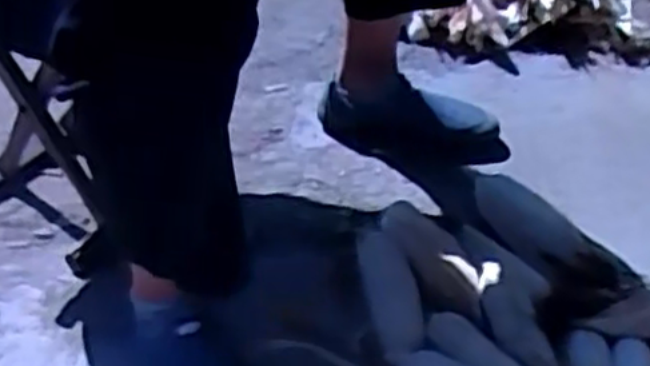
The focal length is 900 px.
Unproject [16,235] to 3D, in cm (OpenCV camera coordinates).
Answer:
(-38.3, 7.0, 118.5)

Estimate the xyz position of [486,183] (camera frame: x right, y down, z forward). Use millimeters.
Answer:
(224, 1, 1228)

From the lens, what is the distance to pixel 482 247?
1.11 metres

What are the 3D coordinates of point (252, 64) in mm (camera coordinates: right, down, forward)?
(-110, -185, 1484)

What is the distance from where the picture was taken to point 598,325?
1.01m

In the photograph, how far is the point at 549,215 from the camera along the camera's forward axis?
1179 millimetres

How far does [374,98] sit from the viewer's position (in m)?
1.31

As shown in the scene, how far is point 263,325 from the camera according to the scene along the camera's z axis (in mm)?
1018

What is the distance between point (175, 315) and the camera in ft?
3.12

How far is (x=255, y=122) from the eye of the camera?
1399 mm

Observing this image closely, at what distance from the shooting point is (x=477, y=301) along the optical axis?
1051 mm

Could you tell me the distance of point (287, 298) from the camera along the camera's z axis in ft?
3.46

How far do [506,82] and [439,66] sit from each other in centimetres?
13.4
